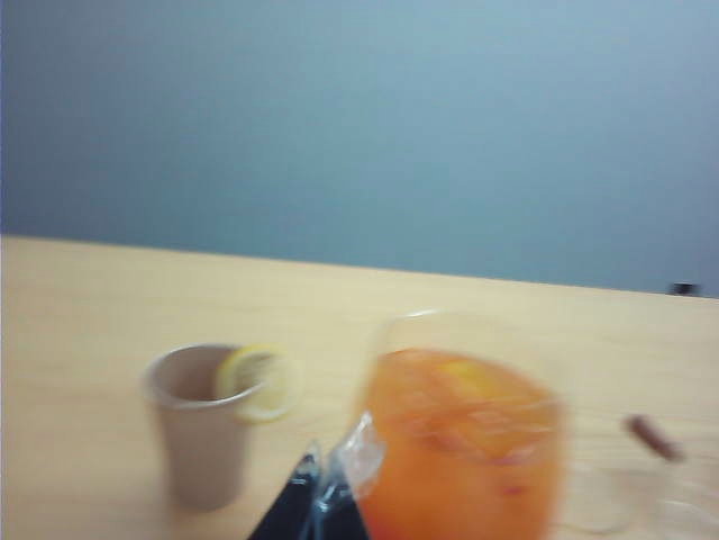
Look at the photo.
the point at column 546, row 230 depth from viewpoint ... 6.5 ft
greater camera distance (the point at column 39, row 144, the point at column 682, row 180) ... The point at column 682, row 180
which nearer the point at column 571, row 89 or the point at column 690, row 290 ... The point at column 571, row 89
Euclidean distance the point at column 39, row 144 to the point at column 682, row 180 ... 7.6 ft
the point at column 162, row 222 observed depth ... 6.0 ft
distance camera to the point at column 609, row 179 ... 6.3 ft
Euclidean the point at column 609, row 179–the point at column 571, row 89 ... 1.2 ft
